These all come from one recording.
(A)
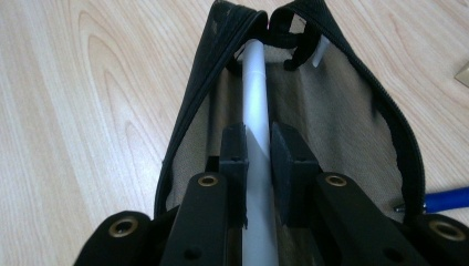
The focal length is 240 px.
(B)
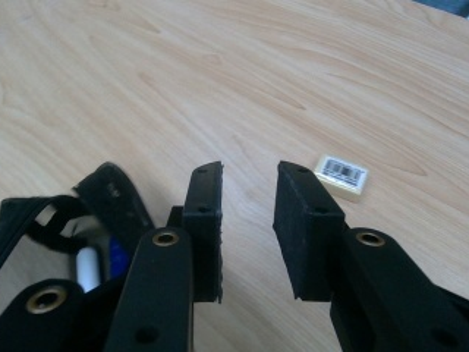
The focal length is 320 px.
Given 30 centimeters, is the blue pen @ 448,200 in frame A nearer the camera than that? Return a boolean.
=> true
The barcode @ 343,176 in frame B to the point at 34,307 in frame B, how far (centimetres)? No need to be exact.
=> Straight line: 19 centimeters.
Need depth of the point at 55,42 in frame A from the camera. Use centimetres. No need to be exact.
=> Looks like 20 centimeters.
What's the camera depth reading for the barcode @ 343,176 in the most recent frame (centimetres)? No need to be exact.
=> Close to 21 centimeters.
